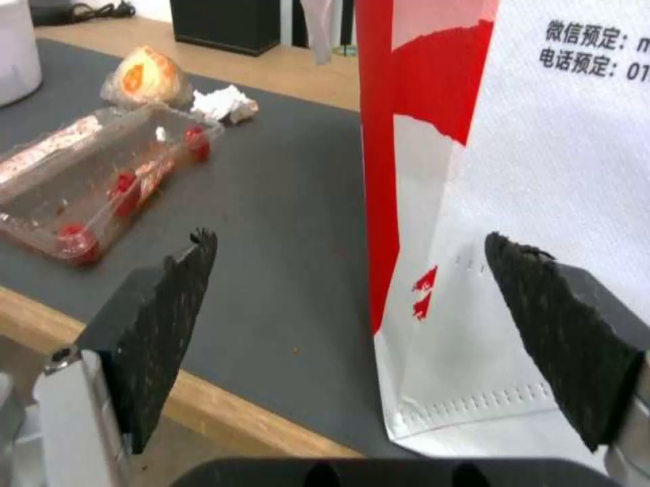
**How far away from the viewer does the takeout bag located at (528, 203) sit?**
12.4 cm

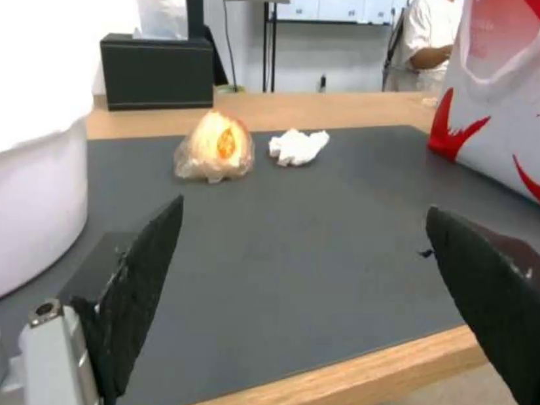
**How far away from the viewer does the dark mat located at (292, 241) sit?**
31.2 cm

